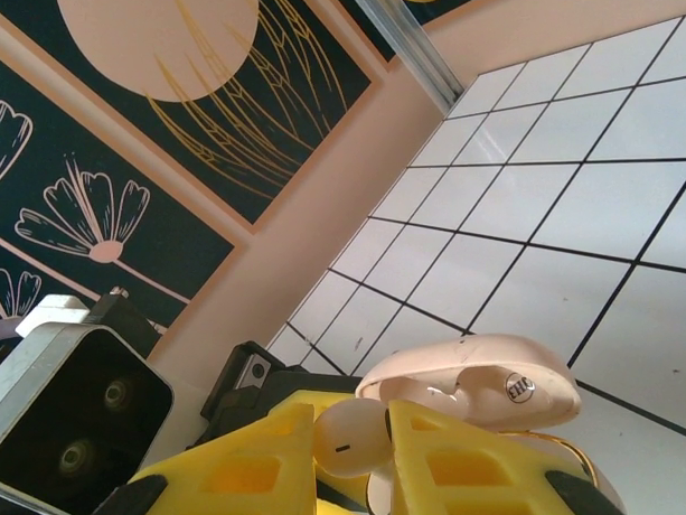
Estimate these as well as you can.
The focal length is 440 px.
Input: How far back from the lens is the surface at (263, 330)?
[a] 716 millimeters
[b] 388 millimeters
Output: a
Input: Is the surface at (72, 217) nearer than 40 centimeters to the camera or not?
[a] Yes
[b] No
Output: b
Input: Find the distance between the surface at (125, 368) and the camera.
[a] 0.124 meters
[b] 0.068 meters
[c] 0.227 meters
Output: a
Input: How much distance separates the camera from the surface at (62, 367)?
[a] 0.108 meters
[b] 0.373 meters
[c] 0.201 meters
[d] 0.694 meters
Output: a
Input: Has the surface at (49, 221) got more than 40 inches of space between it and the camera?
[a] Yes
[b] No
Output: b
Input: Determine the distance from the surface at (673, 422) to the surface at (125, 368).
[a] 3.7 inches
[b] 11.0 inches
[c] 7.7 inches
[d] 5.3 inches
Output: b
